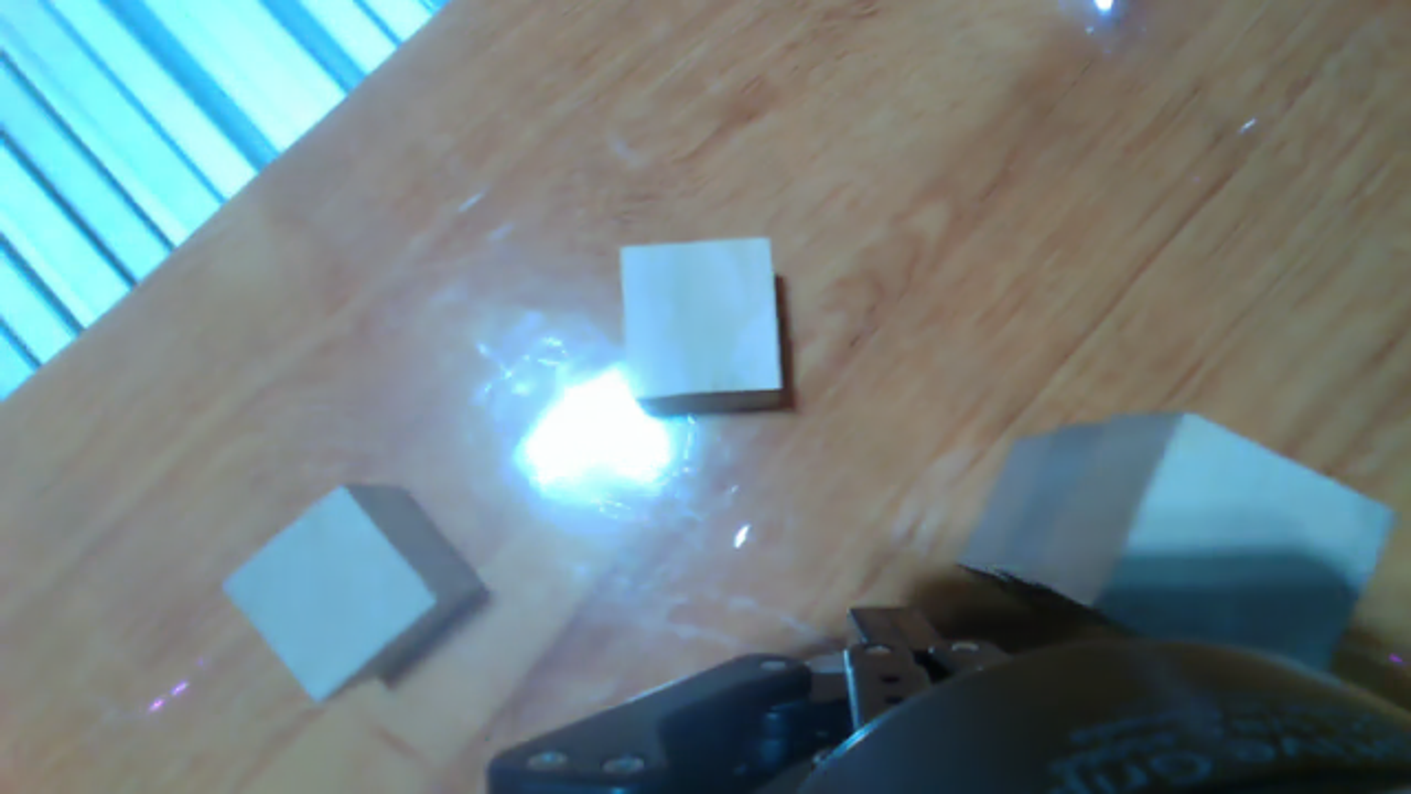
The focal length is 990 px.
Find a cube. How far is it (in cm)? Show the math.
Position in the image: (697, 285)
Edge pixels: (624, 332), (778, 321)
Apparent size = √((778 - 624)² + (332 - 321)²) = 154 px
Actual size ≈ 5.0 cm
Depth = focal length × actual size / apparent size = 990 × 5.0 / 154 = 32.1 cm
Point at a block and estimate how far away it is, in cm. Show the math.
Position in the image: (356, 583)
Edge pixels: (275, 654), (433, 525)
Apparent size = √((433 - 275)² + (654 - 525)²) = 204 px
Actual size ≈ 6.4 cm
Depth = focal length × actual size / apparent size = 990 × 6.4 / 204 = 31.1 cm
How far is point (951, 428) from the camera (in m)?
0.36
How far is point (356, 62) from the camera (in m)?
0.38
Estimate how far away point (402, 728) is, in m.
0.35
